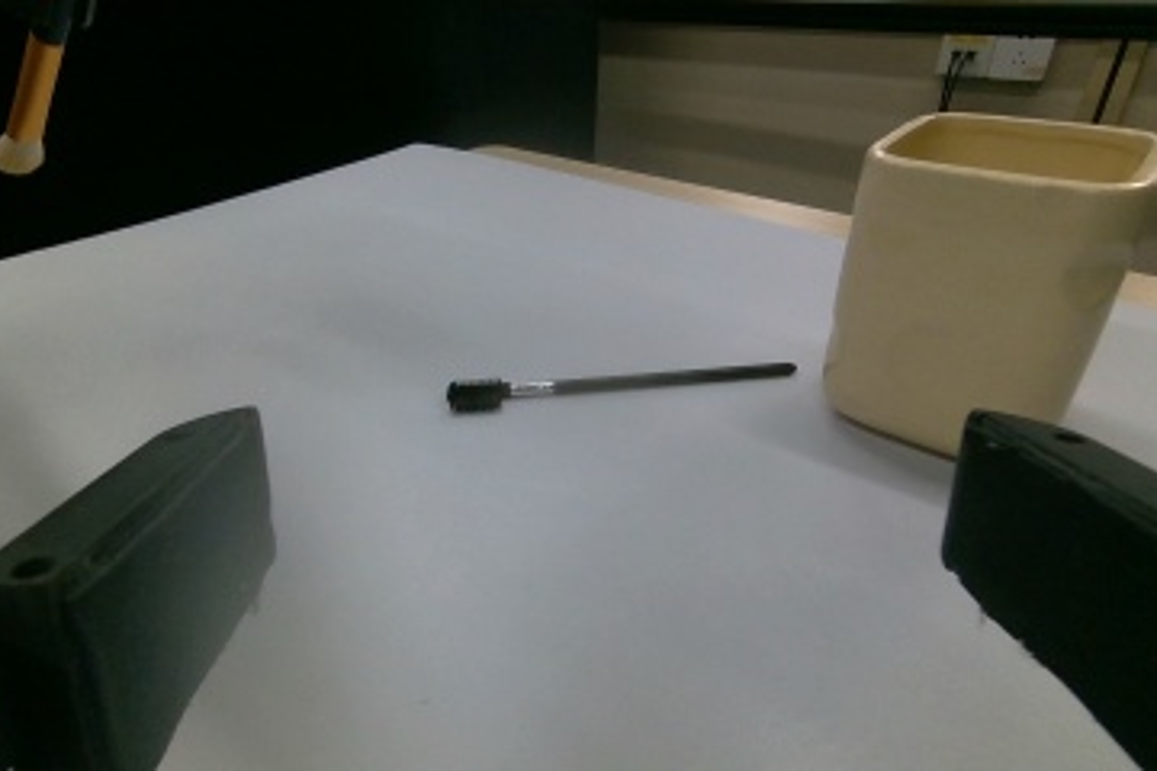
* **line length the beige square cup near (997, 271) to the thin black brush near (618, 383):** 0.154 metres
* **the beige square cup near (997, 271)-the thin black brush near (618, 383) closer to camera:** The beige square cup
* **length (the beige square cup near (997, 271)):** 0.133 metres
